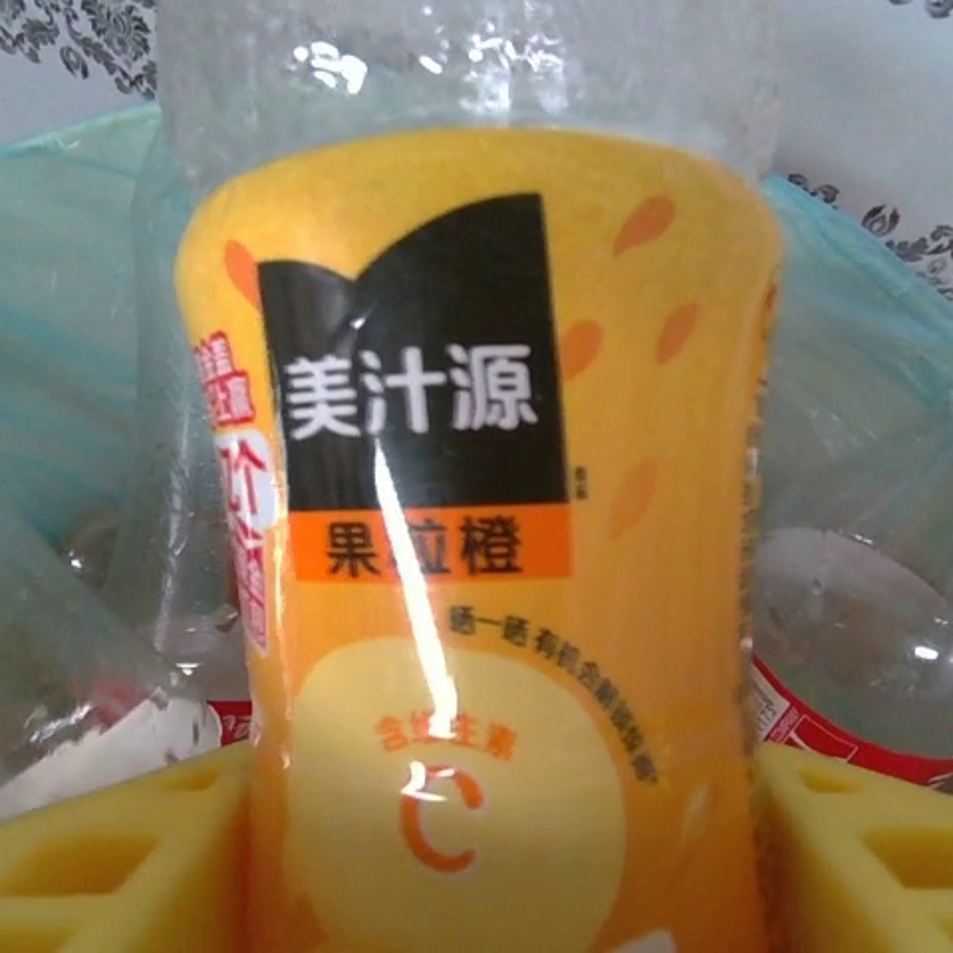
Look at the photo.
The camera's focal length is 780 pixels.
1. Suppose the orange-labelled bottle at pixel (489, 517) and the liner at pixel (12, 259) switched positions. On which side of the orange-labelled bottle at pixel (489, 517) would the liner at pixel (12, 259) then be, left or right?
right
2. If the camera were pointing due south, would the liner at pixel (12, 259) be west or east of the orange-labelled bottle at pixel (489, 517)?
east
